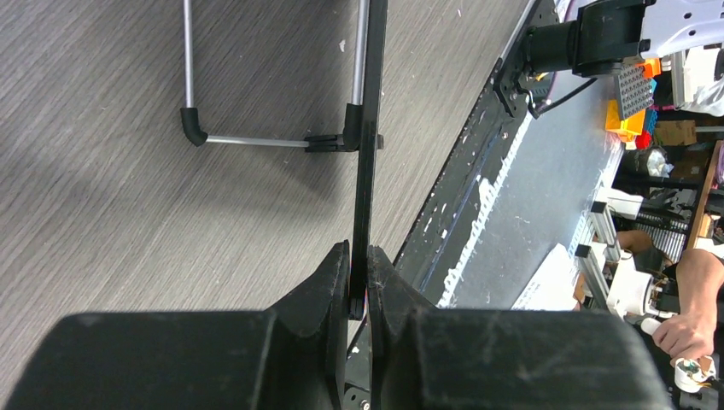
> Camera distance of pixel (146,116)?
234 mm.
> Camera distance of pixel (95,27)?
210 mm.
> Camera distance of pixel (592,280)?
895 mm.
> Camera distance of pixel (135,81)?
228 mm.
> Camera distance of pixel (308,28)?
301 mm.
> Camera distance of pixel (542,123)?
610 mm.
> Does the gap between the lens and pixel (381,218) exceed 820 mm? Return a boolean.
False
